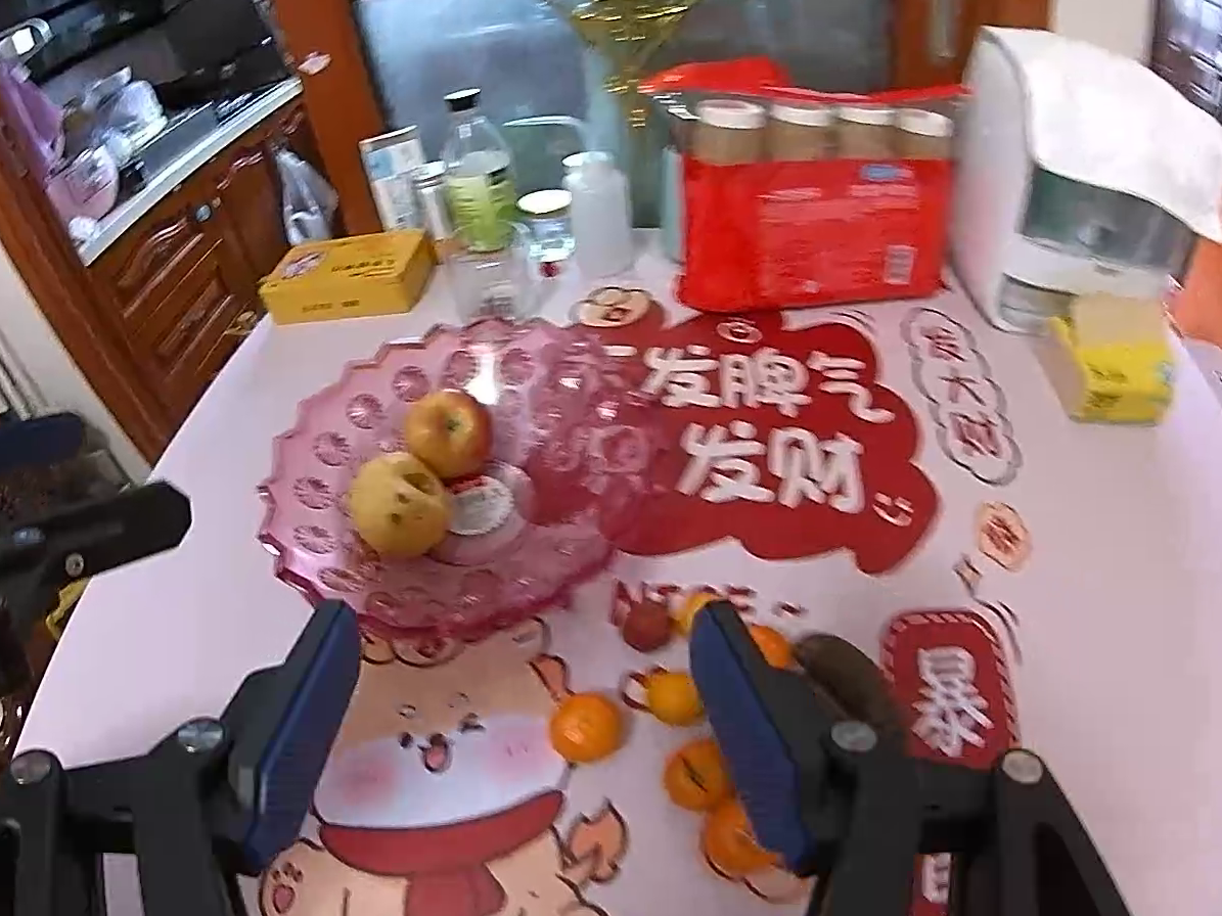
Select true or false: the red apple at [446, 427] would be the longer one if set beside the pink dish at [576, 441].
a. false
b. true
a
If both were moved onto an empty tray, which would take up less of its surface, the pink dish at [576, 441] or the red apple?
a. the pink dish
b. the red apple
b
